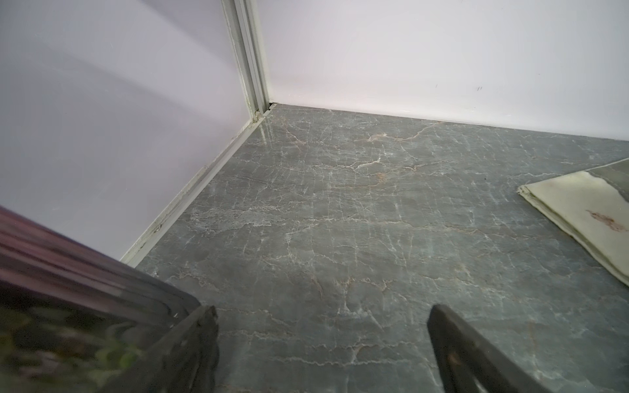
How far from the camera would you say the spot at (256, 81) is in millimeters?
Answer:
about 442 millimetres
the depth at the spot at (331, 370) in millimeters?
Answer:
about 156 millimetres
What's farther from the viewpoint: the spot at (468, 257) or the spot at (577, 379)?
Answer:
the spot at (468, 257)
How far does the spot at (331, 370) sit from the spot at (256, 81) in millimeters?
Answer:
about 455 millimetres
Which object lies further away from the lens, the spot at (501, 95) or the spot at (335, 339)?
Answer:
the spot at (501, 95)
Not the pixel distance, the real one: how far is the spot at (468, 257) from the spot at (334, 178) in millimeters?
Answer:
about 162 millimetres
